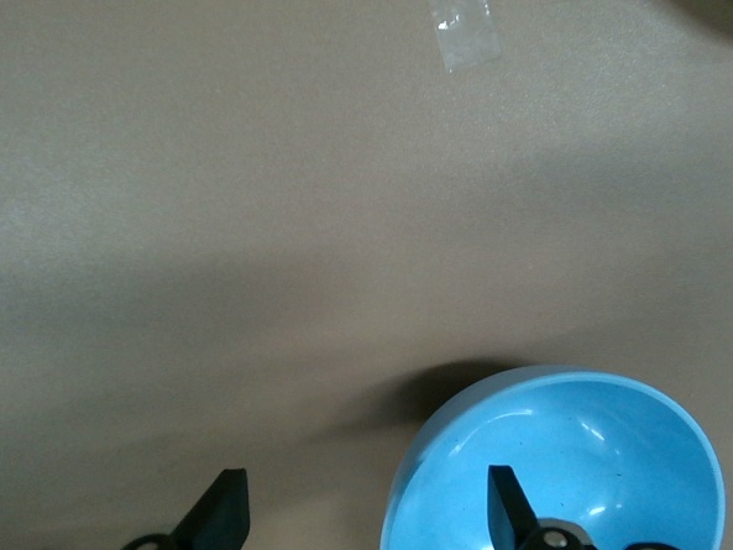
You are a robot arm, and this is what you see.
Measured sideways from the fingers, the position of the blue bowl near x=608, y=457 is 4.1 inches to the right.
